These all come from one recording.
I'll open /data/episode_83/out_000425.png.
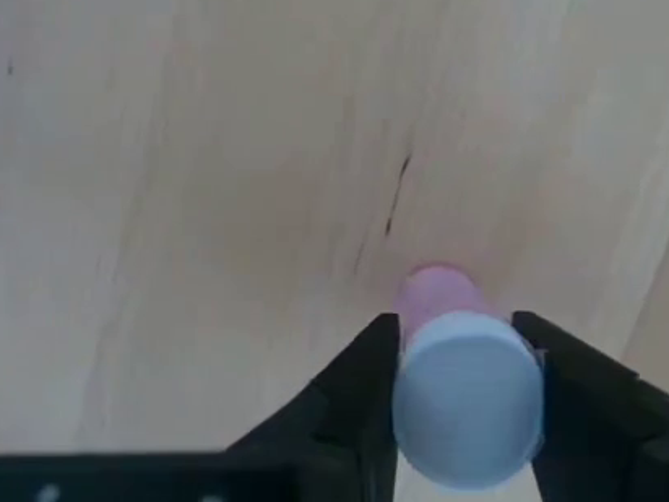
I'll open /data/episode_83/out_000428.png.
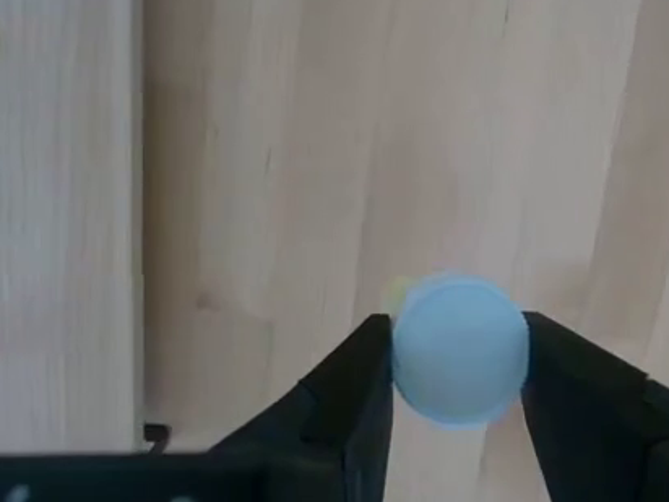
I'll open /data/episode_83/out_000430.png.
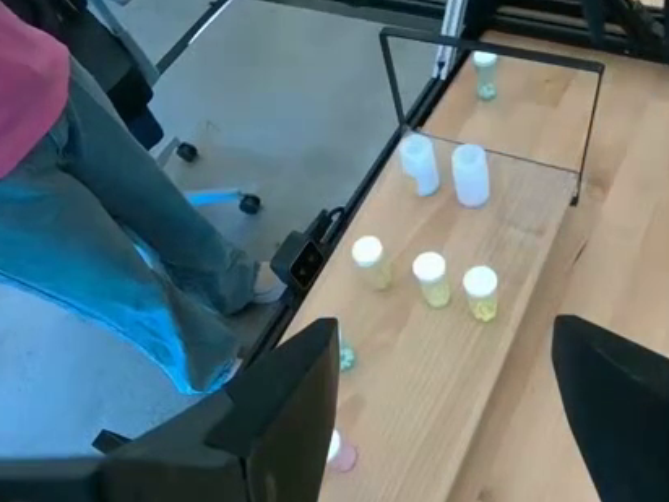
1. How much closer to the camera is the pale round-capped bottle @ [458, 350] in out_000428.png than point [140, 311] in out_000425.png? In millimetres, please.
63 millimeters
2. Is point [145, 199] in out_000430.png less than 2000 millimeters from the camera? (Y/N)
Y
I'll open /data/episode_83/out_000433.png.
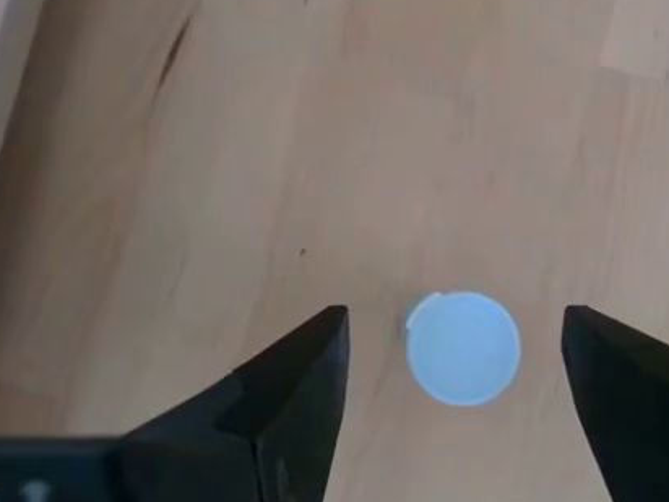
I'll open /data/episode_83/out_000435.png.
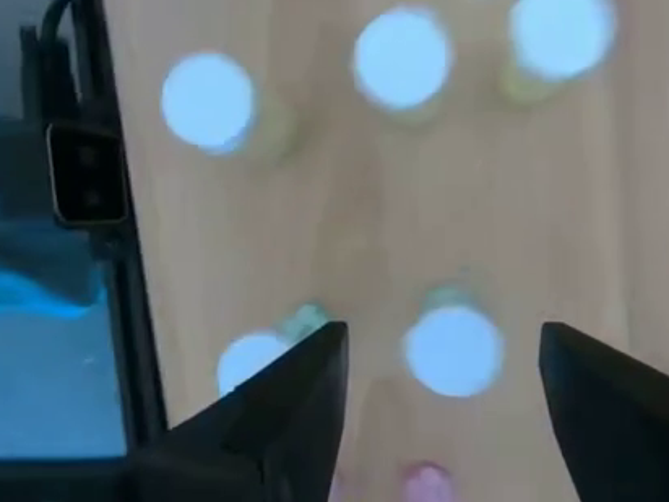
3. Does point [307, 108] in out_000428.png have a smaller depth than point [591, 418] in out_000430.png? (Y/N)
N
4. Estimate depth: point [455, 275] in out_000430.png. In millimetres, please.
484 millimeters
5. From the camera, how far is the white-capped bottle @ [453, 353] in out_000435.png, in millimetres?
145 millimeters
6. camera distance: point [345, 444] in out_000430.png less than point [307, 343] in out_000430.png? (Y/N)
N
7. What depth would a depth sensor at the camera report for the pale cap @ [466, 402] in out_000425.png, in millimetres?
78 millimeters
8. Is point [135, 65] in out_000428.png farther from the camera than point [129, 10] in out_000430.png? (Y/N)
N
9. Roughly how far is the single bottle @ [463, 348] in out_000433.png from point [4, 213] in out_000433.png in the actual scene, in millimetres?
160 millimeters
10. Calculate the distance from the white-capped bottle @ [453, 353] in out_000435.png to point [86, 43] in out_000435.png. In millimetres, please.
225 millimeters
